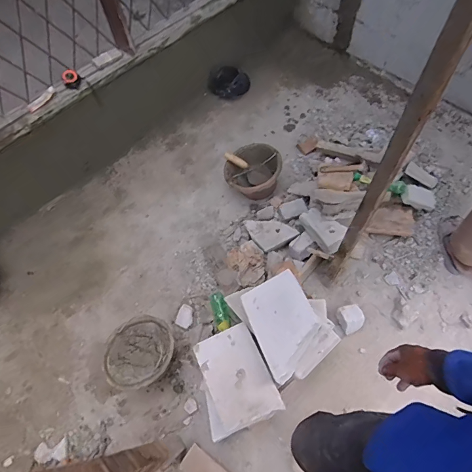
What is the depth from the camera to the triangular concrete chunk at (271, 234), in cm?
156.7
